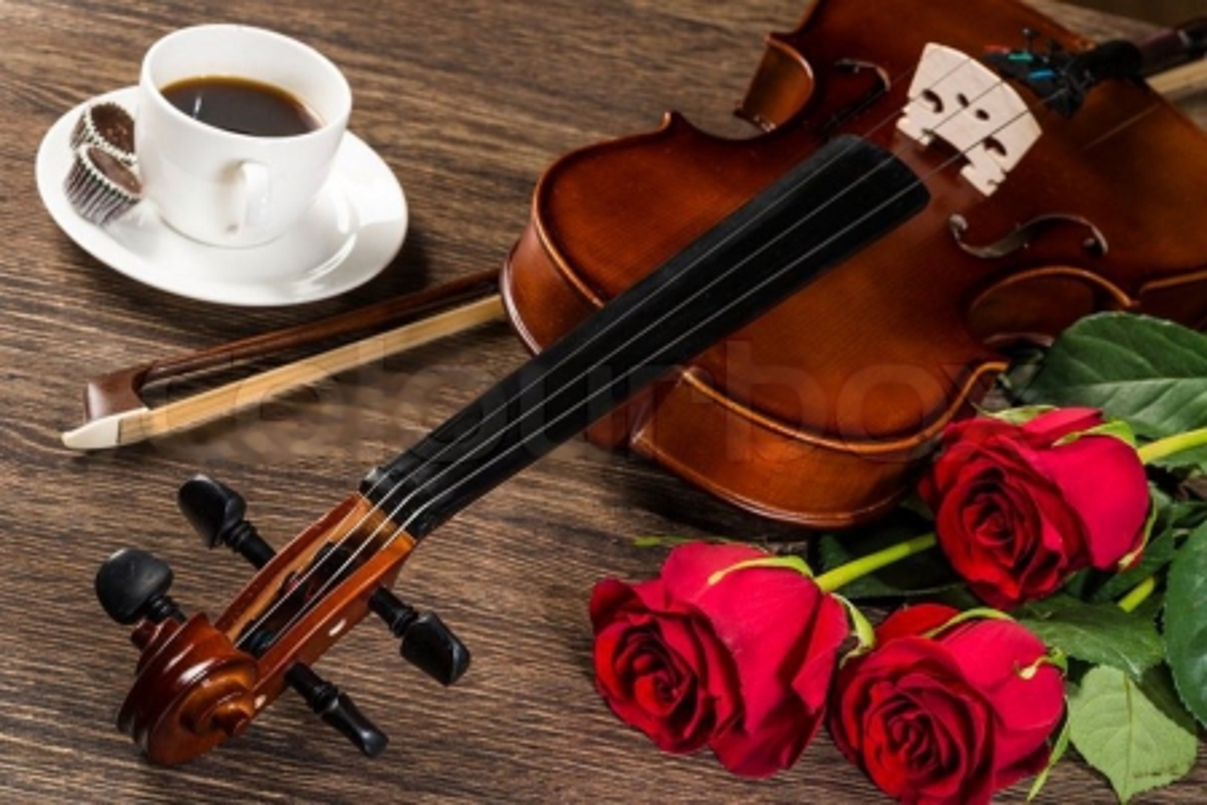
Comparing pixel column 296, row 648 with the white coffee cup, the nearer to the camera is pixel column 296, row 648.
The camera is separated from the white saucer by 0.943 m.
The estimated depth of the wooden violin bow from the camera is 0.894 m.
